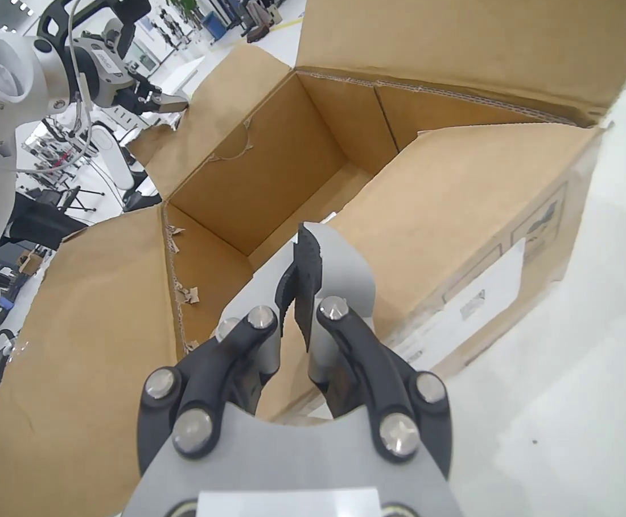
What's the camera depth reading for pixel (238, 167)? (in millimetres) 338 millimeters
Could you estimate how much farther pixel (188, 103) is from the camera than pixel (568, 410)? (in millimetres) 185 millimeters
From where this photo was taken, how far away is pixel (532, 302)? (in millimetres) 206 millimeters
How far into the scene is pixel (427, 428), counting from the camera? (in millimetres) 63 millimeters
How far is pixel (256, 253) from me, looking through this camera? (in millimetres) 414 millimeters
